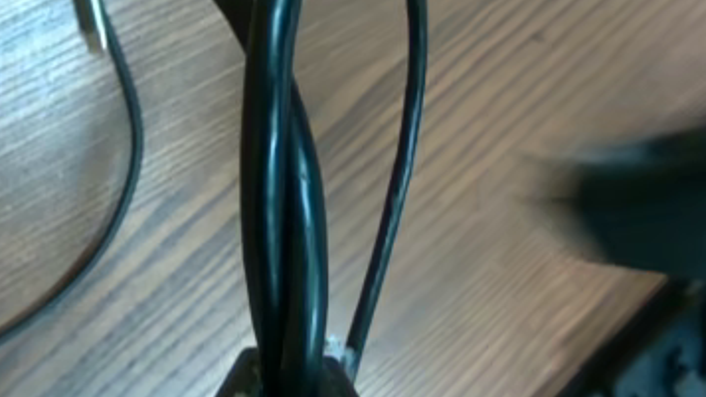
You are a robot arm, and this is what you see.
Which one is more in the foreground, the small metal plug near <88, 8> or the surface at <499, 184>?
The small metal plug near <88, 8>.
From where this photo was taken, how far away is the surface at <258, 216> in centimetres? A rough figure will do.
Approx. 8 cm.
The surface at <188, 105> is how far from the camera in centimetres? A rough figure will do.
Approx. 26 cm.
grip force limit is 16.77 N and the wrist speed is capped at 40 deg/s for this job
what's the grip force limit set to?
16.77 N
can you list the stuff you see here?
black cables, a metal tip, a wood-grain surface, blurry dark objects
What's the camera-distance offset of the surface at <461, 368> beyond the surface at <307, 322> in centimetres? A rough figure will do.
Approx. 26 cm.
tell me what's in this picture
it's a close-up of some black cables over a wood-grain surface, with a blurry dark shape off to the right.
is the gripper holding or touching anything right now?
it's hard to tell, but thick black cables run right by the dark part at the bottom edge that may be the gripper.
